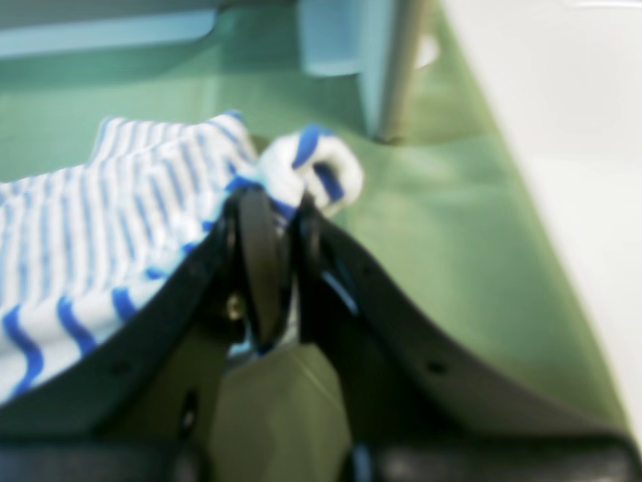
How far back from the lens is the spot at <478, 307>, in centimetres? roughly 28.8cm
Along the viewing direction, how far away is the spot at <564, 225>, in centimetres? roughly 32.2cm
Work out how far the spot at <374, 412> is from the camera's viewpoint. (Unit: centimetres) roughly 7.3cm
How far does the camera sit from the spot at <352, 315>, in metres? roughly 0.077m
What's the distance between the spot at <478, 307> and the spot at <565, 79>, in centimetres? roughly 28.5cm
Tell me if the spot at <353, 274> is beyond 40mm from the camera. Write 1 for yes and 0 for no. 1
